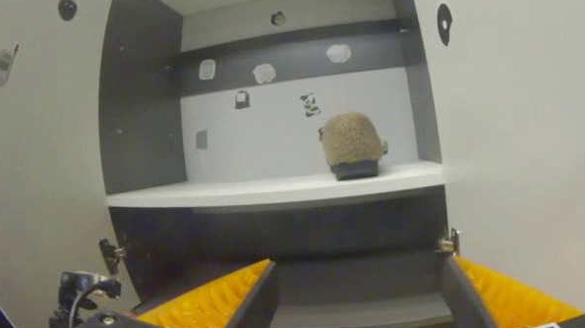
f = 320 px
**How far into the scene is the spot at pixel x=530, y=203, counting from the camera? Use mm. Just the number.**
145

**Can you tell how far the spot at pixel x=266, y=38 is from the camera? Use mm. Just the number.**
624

**Could you estimate how far the spot at pixel x=325, y=299 is from the camera? Use mm. Just the number.**
413

**depth from camera for the spot at pixel x=492, y=154
Use mm. Just the number.**
191

**Give me the range from the camera to the spot at pixel x=381, y=271. Use mm. Just the number.**
469

**Work out which of the spot at pixel x=258, y=160 and the spot at pixel x=128, y=103 is closer to the camera.**
spot at pixel x=128, y=103

